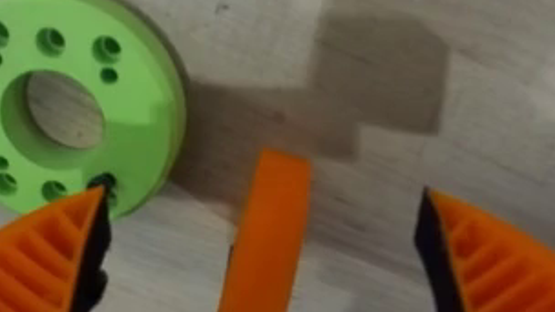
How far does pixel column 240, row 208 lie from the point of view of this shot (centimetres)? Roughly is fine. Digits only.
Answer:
27
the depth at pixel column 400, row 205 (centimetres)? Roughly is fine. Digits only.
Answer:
26
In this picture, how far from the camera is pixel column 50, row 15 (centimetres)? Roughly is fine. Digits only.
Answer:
22
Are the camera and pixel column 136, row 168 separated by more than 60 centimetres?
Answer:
no
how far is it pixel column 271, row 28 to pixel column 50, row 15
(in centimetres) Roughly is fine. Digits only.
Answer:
7
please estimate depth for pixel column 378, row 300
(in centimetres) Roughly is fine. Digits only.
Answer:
28
